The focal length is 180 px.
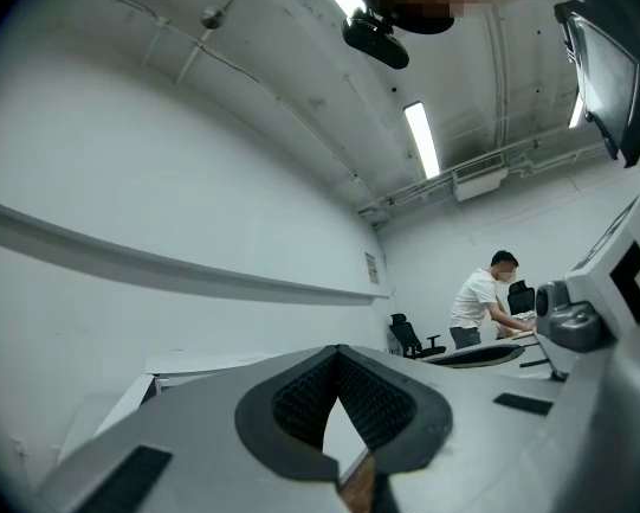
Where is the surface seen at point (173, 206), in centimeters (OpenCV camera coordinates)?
(-88.3, -30.0, 90.2)

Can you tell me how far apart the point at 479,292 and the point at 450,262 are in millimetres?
1891

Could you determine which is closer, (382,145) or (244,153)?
(244,153)

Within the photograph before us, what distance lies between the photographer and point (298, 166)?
82.84 inches

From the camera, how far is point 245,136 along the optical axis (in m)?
1.52

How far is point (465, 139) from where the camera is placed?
6.430ft

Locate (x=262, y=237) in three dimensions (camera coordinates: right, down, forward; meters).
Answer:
(-0.453, -0.149, 1.369)

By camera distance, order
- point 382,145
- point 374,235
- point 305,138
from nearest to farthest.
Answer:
point 305,138 → point 382,145 → point 374,235

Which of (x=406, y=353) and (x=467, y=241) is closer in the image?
(x=406, y=353)

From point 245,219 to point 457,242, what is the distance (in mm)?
3277

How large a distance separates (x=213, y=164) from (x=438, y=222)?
11.404 feet

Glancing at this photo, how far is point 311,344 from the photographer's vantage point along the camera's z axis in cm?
156.9

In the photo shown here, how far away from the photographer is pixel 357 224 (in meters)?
2.98

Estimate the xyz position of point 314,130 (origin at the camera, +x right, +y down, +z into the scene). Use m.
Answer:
(-0.078, -1.314, 1.660)

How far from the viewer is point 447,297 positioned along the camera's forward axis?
8.525ft

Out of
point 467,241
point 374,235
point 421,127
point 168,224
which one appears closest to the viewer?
point 168,224

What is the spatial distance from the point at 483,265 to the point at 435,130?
7.474ft

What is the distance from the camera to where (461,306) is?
1.21 m

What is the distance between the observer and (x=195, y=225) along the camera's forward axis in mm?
991

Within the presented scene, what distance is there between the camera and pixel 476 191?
2.29m

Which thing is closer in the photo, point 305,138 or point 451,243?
point 305,138

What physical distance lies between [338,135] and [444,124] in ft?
4.94

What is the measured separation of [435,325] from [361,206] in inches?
97.88
